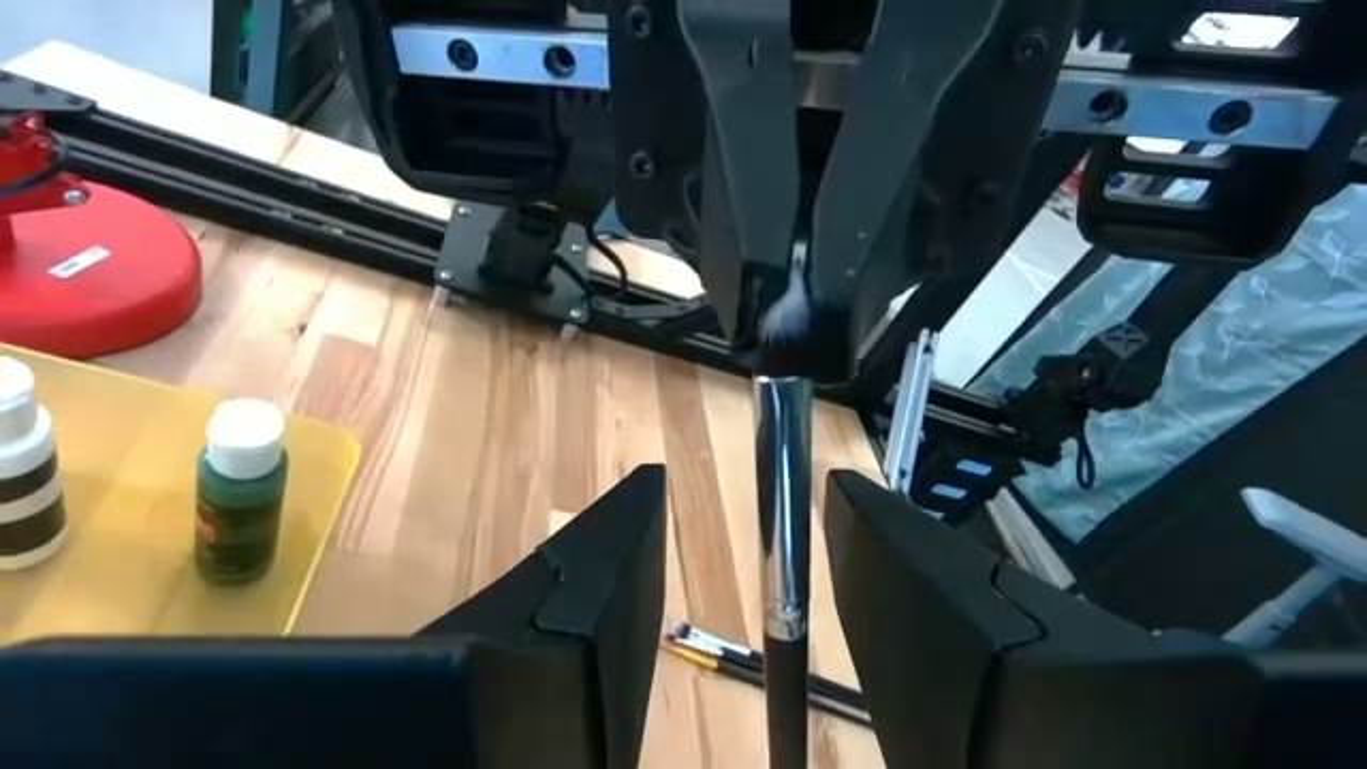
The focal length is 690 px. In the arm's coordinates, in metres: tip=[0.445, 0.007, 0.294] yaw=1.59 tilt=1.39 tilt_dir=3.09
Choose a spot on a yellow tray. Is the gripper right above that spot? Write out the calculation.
Yellow tray: pixel (120, 586)
Spot straight below the gripper: (751, 510)
Error right in the image: about -0.185 m
Error up in the image: about 0.135 m, ignoring height (the point only appears below the landing spot because of the viewpoint)
Image right, in the arm's axes = (cos(yaw), sin(yaw)) = (cos(1.59), sin(1.59)) = (-0.019, 1.000)
Image up, in the arm's axes = (-sin(yaw), cos(yaw)) = (-1.000, -0.019)
Move = error right * image right + error up * image up = -0.185 * (-0.019, 1.000) + 0.135 * (-1.000, -0.019) = (-0.131, -0.188) m
Goal = tip + move = (0.445, 0.007) + (-0.131, -0.188) = (0.314, -0.181) m
Distance to move = sqrt((-0.131)^2 + (-0.188)^2) = 0.229 m
Lined up (within 0.02 m)? 0.229 >= 0.02, so no
